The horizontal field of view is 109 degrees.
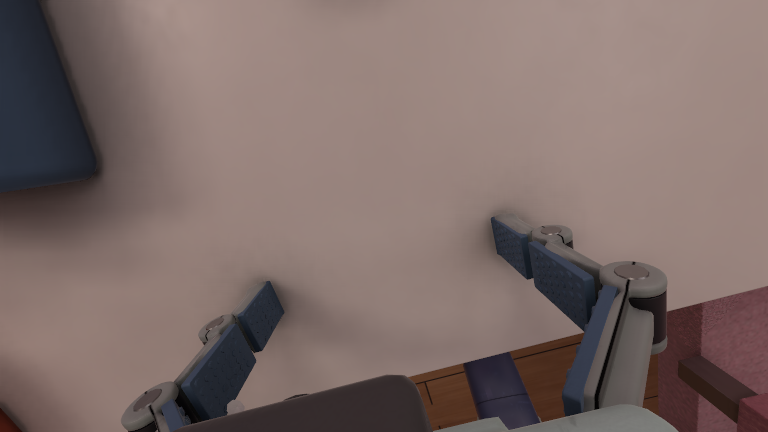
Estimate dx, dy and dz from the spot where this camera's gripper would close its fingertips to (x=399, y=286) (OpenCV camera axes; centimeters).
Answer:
(1.0, 1.3, 0.4)

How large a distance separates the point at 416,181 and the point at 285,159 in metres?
0.073

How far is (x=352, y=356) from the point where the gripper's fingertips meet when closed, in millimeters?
71

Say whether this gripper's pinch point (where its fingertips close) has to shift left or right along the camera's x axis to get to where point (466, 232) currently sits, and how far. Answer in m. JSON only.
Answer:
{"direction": "right", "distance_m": 0.050}

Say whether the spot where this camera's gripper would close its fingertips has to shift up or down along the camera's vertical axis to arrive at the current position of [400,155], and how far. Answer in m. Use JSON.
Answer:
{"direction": "up", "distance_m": 0.064}

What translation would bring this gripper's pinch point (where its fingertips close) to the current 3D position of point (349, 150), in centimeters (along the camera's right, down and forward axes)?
(-1.8, -6.7, -2.0)

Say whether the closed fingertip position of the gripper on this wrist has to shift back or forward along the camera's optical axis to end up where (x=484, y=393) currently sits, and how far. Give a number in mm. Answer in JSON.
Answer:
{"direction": "forward", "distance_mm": 265}

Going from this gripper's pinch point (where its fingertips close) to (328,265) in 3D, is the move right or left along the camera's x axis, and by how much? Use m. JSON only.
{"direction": "left", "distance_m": 0.034}

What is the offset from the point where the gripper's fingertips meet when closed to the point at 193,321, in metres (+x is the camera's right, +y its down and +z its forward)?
(-0.123, 0.037, 0.008)

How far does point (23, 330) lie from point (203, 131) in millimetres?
183

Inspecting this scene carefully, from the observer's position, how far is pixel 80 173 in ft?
0.454

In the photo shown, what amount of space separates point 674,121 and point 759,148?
55mm

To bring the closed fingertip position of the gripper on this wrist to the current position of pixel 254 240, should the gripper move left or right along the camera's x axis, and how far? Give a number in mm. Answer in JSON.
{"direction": "left", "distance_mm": 76}

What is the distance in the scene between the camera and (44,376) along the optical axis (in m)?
0.187

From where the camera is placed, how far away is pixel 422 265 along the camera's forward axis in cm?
17.0

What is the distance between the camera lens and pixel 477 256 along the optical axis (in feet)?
0.555

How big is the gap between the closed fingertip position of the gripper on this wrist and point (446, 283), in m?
0.042

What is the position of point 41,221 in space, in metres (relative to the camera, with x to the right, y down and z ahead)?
(-0.196, 0.003, 0.157)

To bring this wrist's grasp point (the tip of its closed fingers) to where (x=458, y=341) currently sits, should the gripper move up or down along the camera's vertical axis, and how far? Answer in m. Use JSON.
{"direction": "down", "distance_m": 0.054}

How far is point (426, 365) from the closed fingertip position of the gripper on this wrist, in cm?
8.2
